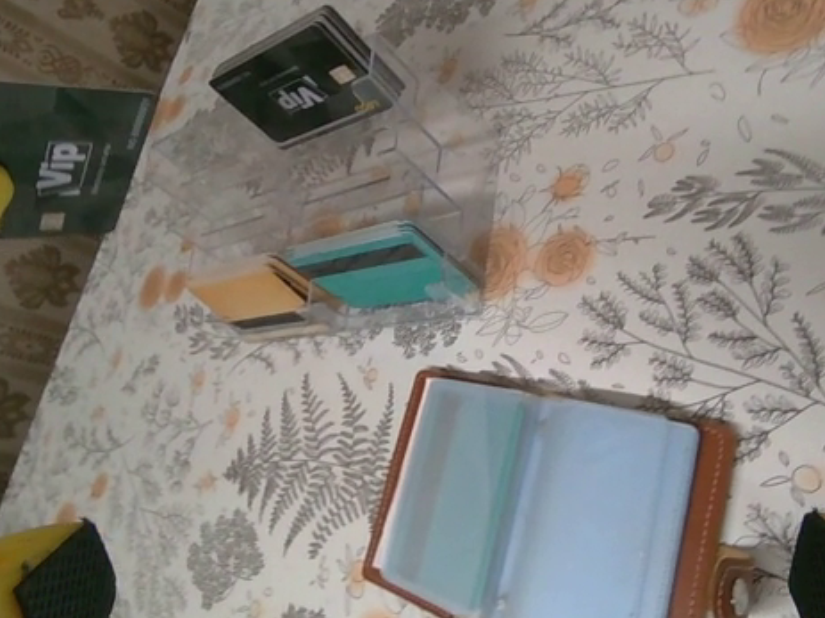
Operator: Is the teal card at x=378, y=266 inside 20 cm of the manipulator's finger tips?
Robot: no
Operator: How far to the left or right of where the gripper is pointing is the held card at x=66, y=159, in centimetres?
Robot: 14.5 cm left
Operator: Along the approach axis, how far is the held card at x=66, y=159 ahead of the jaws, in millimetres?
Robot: 192 mm
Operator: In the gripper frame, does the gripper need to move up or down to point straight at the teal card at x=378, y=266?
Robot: down
